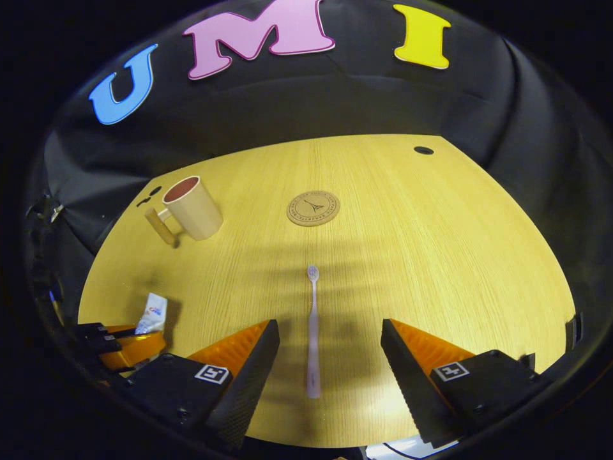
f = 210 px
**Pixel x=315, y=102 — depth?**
438 millimeters, roughly.

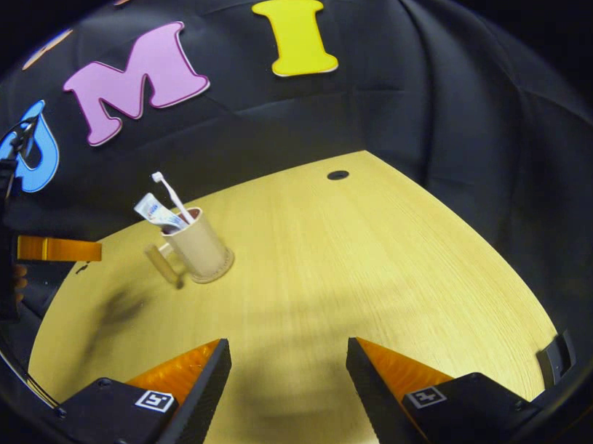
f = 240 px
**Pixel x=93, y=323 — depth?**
302 millimeters, roughly.

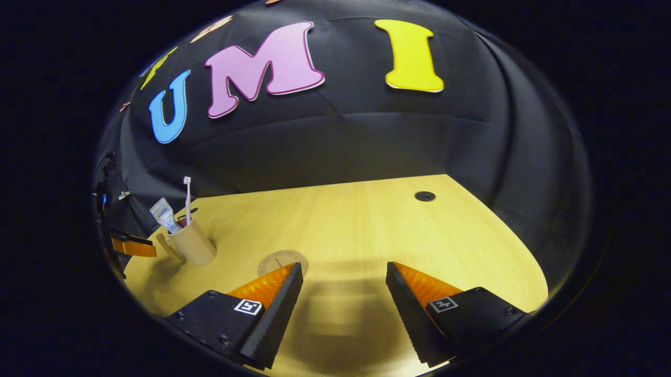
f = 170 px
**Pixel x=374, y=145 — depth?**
418 millimeters, roughly.

